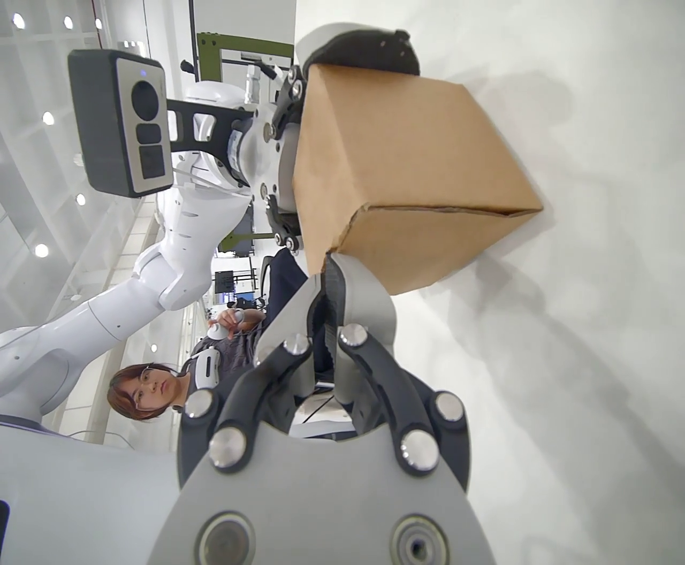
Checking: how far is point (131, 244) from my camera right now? Around 562.8 centimeters.
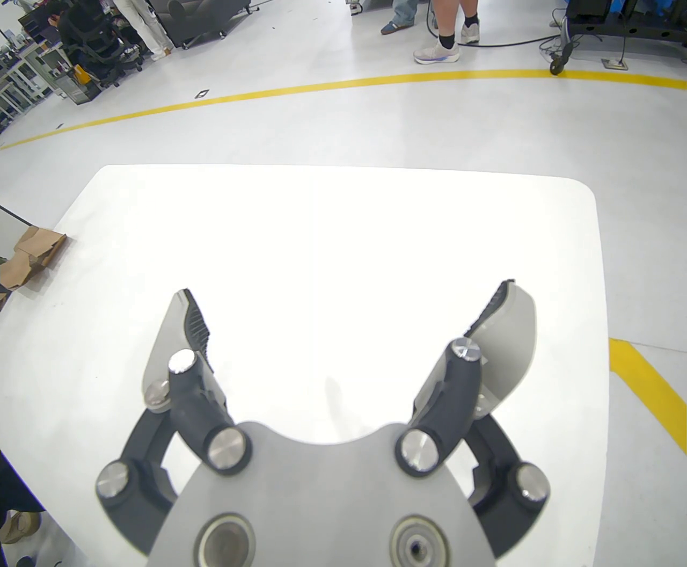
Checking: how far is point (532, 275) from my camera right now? Around 26.2 centimeters.
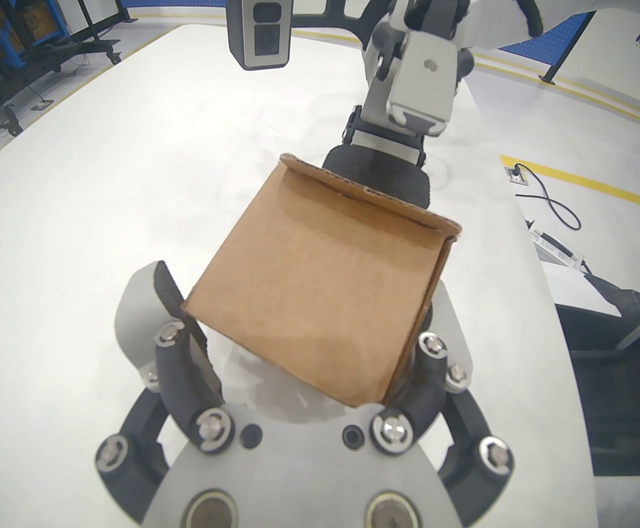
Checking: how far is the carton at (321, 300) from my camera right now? Around 9.4 centimeters.
